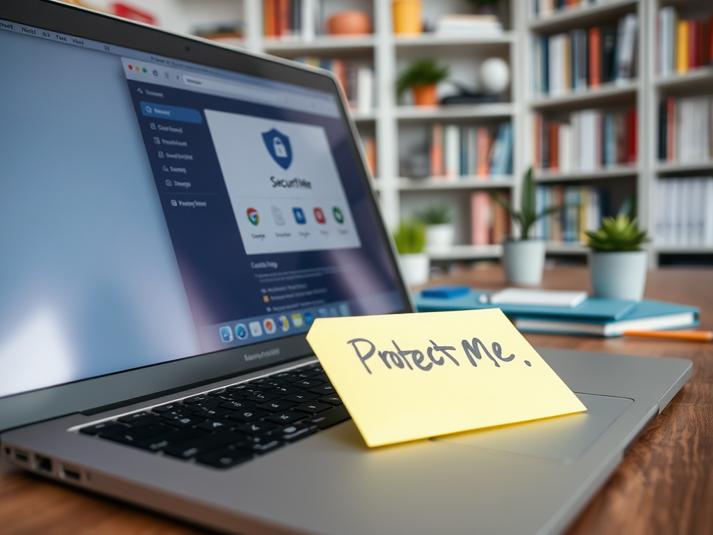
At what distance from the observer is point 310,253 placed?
23.0 inches

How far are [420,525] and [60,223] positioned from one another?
320mm

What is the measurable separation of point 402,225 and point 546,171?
1475 millimetres

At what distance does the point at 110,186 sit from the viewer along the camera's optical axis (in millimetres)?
427

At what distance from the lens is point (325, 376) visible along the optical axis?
0.45 m

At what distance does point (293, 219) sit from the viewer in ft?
1.89

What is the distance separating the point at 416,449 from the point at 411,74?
2523 millimetres

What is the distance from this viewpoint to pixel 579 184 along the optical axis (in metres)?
2.81

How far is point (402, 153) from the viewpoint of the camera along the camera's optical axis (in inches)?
118

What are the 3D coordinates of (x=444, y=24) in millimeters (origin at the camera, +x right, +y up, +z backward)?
(419, 1157, -2623)

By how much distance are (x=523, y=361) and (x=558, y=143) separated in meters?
2.50

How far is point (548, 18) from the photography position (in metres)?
2.54

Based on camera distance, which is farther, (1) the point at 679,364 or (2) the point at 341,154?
(2) the point at 341,154

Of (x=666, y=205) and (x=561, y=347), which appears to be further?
(x=666, y=205)

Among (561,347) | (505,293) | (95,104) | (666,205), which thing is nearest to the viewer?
(95,104)

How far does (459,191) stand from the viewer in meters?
2.98

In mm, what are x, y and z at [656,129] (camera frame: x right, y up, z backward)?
(1291, 594, -2371)

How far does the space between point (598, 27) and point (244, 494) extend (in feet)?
9.67

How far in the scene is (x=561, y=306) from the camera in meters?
0.77

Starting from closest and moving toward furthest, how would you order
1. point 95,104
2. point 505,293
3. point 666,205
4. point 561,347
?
point 95,104, point 561,347, point 505,293, point 666,205

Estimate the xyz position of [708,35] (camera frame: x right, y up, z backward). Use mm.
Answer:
(1427, 938, -2236)

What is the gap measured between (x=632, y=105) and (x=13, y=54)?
2.87 metres

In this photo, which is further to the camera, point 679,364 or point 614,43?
point 614,43
